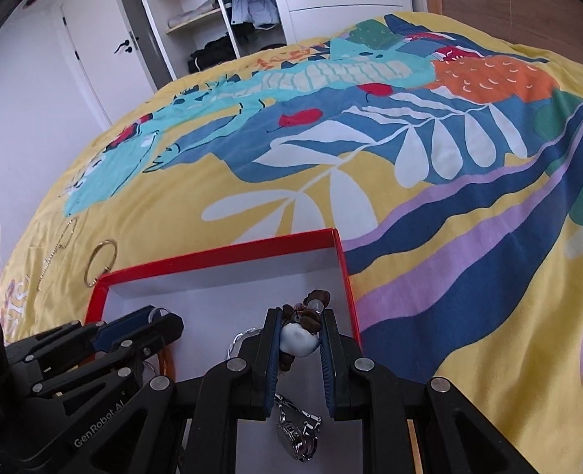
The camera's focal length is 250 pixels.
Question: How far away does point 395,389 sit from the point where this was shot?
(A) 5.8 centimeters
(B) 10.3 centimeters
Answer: A

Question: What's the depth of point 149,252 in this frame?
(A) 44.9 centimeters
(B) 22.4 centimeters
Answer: B

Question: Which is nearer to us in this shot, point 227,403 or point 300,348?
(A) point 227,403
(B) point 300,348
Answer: A

